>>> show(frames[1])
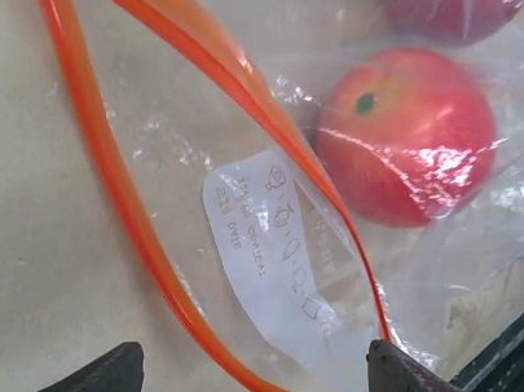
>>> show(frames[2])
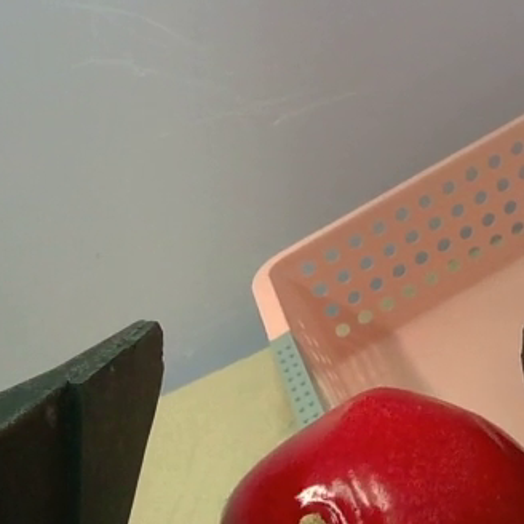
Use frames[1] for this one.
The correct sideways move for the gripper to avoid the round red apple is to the left.
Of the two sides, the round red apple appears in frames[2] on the right.
